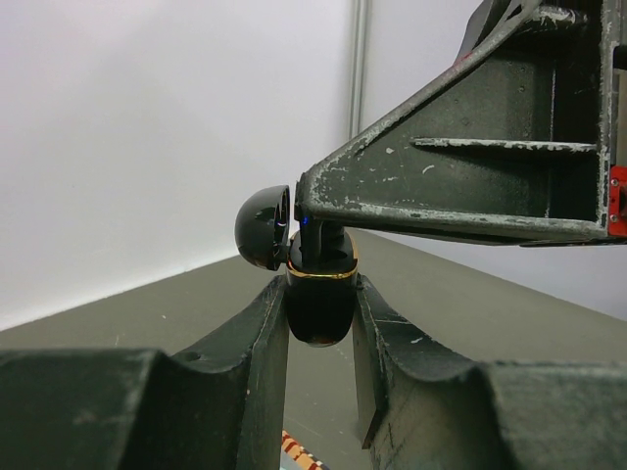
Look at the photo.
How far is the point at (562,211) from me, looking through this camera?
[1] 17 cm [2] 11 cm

2

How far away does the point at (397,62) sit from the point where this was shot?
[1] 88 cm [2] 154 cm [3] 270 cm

1

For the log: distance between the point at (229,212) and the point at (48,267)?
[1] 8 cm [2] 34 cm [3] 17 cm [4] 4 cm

2

